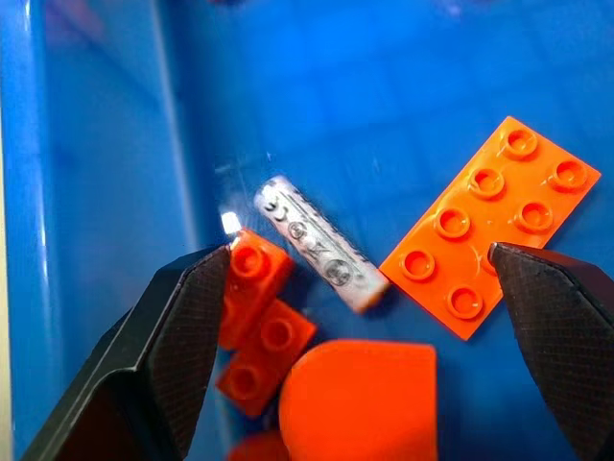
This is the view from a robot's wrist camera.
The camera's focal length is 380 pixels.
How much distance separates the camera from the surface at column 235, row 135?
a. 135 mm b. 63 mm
a
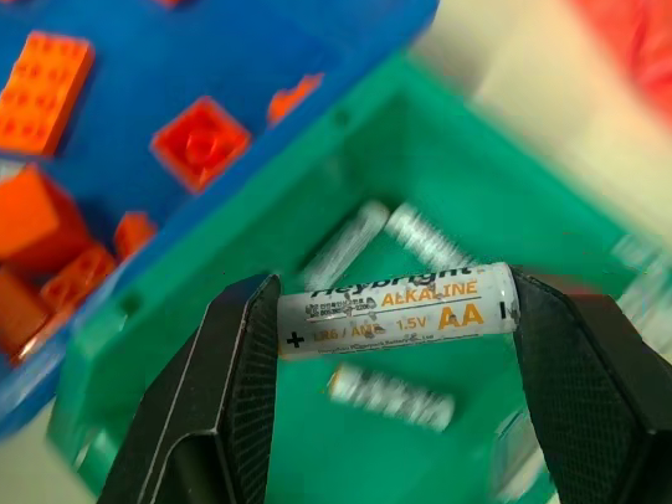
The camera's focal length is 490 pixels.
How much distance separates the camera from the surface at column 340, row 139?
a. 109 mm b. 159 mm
b
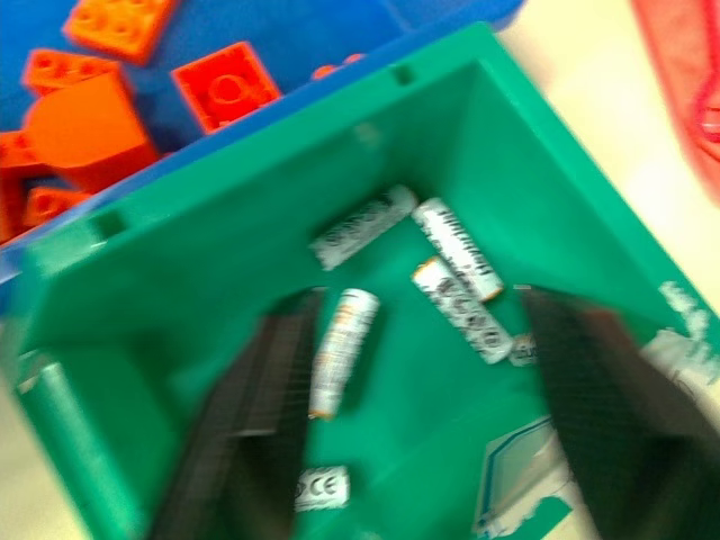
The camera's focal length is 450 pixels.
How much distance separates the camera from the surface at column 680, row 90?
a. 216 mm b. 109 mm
a
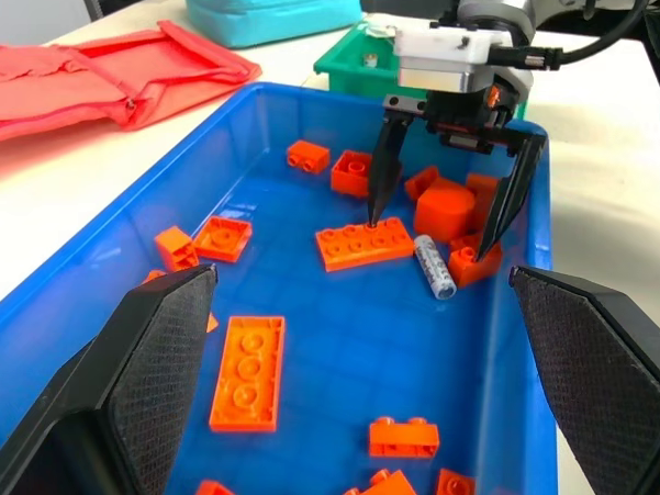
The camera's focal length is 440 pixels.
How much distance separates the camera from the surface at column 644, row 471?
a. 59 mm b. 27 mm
a
